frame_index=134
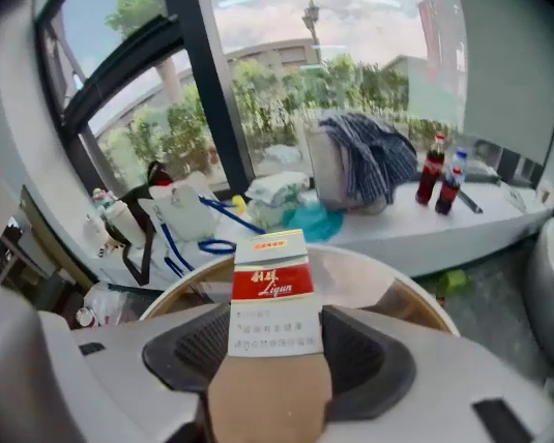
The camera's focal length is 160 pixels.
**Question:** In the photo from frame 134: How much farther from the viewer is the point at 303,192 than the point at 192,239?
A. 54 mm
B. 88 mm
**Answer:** B

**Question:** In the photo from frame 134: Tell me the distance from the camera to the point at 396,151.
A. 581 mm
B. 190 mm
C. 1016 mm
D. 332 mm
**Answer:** D

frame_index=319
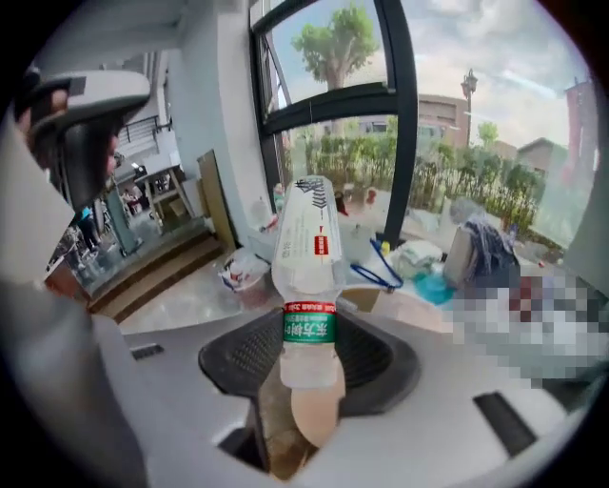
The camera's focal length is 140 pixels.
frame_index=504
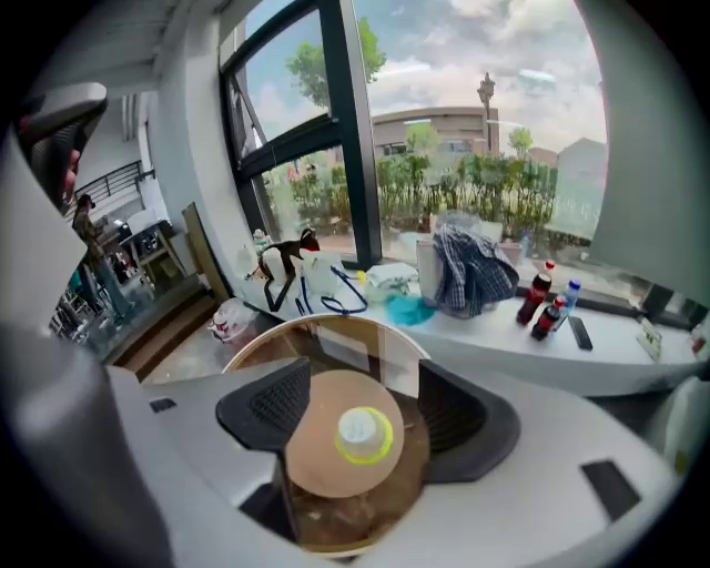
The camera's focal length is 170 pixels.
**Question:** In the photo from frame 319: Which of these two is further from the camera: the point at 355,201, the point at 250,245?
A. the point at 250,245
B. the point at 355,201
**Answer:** A

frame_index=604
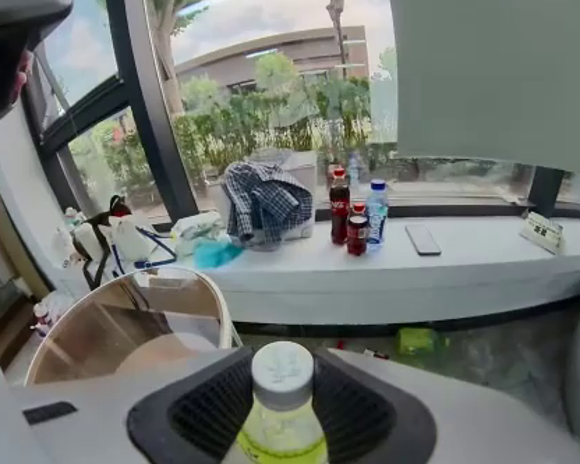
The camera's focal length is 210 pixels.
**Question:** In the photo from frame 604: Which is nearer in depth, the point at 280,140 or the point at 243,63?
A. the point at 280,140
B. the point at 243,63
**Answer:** B

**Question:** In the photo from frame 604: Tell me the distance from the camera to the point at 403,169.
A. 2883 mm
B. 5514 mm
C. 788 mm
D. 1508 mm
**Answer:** C

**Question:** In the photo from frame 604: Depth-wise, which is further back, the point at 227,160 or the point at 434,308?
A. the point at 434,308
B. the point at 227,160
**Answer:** B

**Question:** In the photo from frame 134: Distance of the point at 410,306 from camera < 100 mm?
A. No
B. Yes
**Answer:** A

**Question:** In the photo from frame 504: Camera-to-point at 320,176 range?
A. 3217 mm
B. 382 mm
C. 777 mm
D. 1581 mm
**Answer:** C

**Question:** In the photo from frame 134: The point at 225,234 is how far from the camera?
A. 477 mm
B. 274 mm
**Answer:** A

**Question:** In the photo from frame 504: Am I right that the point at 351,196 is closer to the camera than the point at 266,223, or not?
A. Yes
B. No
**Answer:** A

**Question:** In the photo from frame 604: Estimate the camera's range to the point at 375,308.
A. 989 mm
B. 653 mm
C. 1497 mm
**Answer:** B

